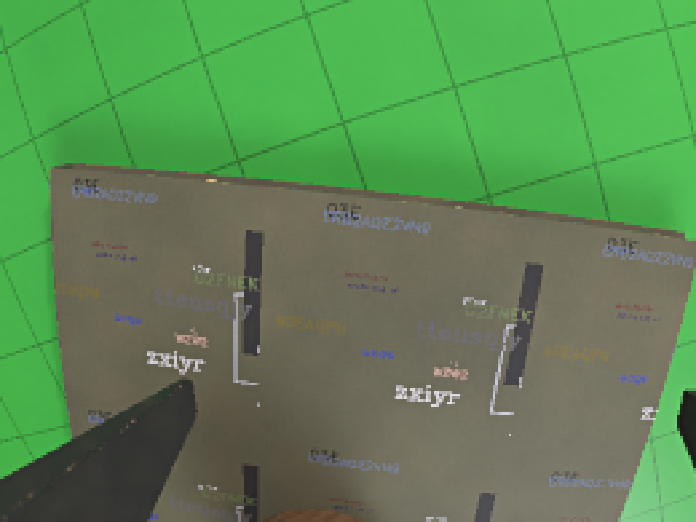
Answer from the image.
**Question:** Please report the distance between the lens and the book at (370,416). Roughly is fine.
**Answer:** about 16 cm

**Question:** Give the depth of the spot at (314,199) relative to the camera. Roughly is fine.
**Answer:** about 14 cm

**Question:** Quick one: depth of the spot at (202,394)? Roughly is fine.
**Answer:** about 16 cm

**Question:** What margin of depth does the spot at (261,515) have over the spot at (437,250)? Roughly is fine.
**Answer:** about 3 cm

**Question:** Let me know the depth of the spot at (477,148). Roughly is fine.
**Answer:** about 15 cm

